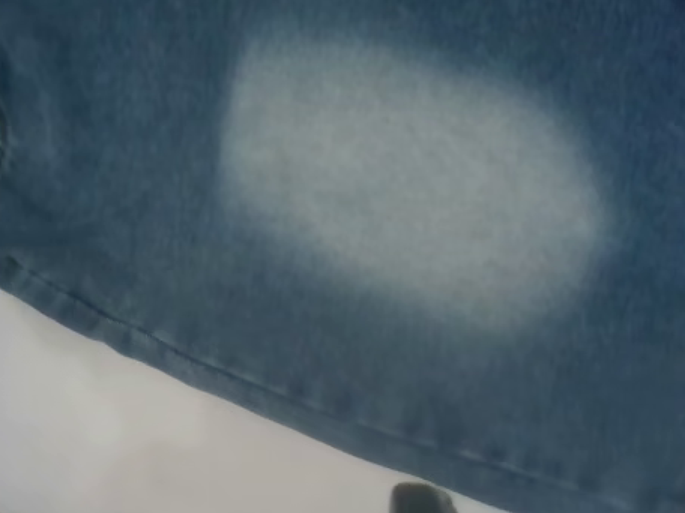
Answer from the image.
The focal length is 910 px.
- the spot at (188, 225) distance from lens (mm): 428
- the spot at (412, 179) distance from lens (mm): 391
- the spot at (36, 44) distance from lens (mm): 479
